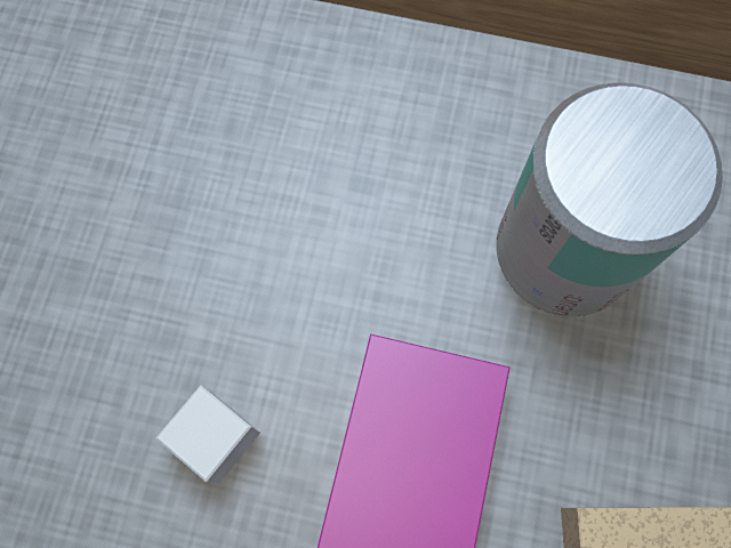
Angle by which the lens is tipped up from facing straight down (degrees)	17
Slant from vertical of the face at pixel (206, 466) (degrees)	89
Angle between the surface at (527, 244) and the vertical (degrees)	0
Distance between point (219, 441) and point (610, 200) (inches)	7.8
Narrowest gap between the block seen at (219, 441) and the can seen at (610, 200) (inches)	5.8
